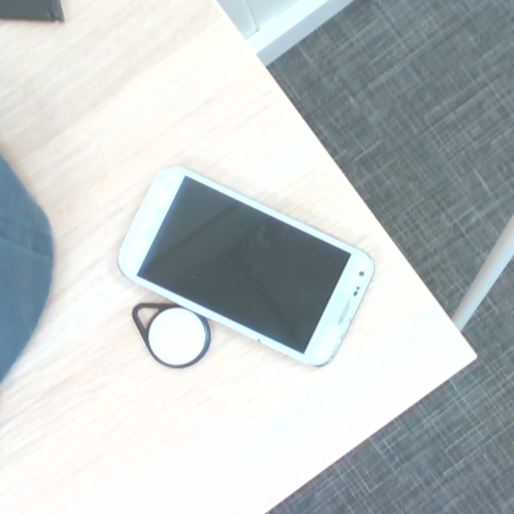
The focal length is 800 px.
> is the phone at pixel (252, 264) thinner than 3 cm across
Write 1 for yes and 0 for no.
0
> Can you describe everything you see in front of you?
I'm looking down at the corner of a light wood table, where a white smartphone lies next to a round white tag with a black rim and loop. A blue rounded shape comes in at the left edge, and a bit of something dark shows at the top left. Beyond the table there is grey textured flooring and a pale leg or pole.
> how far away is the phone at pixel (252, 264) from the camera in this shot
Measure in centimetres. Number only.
43.1
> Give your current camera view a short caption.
Items near a wooden table's corner
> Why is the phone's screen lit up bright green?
The phone's screen isn't lit up green; it looks dark and blank.
